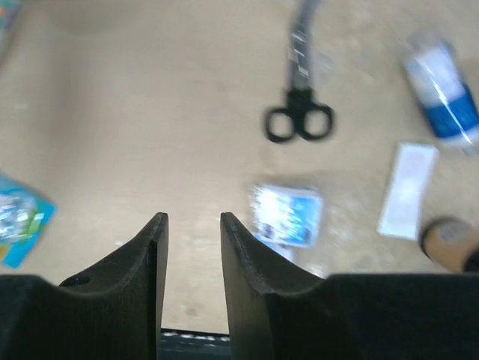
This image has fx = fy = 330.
Along the approach direction, how far is the brown bottle past the fingertips? [centimeters] Reply in plain English.
The gripper's remaining advance to be level with the brown bottle is 4.7 cm.

How far does the brown bottle sit to either side of the jaws? [centimeters] Reply in plain English.
In the left-right direction, the brown bottle is displaced from the claw by 21.9 cm right.

